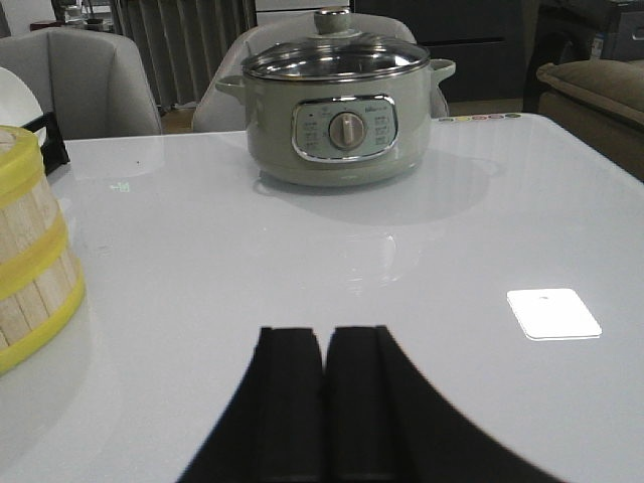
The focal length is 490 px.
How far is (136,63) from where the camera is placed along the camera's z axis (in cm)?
95.6

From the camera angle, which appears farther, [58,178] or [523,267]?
[58,178]

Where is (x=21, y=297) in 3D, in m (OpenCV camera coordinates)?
(-0.220, 0.050, 0.370)

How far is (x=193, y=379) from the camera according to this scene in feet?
1.15

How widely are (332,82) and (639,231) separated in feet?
1.13

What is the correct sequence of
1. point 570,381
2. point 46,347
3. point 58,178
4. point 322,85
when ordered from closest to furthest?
point 570,381 < point 46,347 < point 322,85 < point 58,178

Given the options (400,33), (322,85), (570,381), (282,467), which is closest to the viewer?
(282,467)

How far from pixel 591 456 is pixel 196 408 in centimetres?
23.7

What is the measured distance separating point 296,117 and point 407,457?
507 mm

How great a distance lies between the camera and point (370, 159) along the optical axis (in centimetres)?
57.2

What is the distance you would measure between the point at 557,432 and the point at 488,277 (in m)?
0.16

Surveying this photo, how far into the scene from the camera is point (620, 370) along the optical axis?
333mm

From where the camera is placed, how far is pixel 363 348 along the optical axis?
0.11 metres

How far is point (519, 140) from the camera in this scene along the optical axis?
2.456 ft

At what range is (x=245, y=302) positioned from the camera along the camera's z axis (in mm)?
425

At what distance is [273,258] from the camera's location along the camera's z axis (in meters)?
0.49

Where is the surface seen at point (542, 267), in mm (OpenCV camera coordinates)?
(200, 33, 445)

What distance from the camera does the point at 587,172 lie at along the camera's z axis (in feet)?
2.06

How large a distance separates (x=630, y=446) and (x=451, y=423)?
0.886 ft

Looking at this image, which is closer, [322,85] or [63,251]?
[63,251]

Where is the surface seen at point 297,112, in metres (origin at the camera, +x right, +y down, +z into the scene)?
(-0.024, -0.131, 0.553)

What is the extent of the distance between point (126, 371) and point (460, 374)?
23.6 cm

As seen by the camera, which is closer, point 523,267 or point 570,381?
point 570,381
